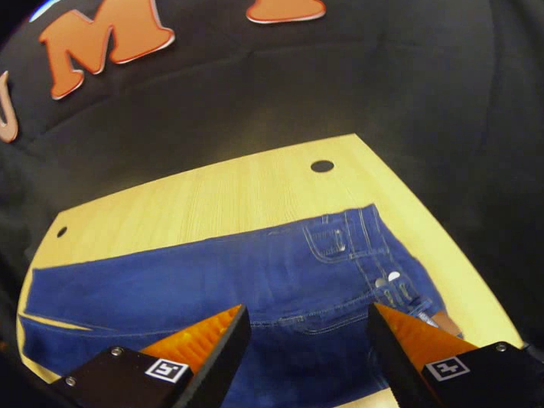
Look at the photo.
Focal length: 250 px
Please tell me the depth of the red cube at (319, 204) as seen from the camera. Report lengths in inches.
This image doesn't seem to have a red cube in it.

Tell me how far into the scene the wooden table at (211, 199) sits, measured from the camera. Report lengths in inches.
20.1 inches, roughly.

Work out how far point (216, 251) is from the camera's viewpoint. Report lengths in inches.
I'd estimate 14.7 inches.

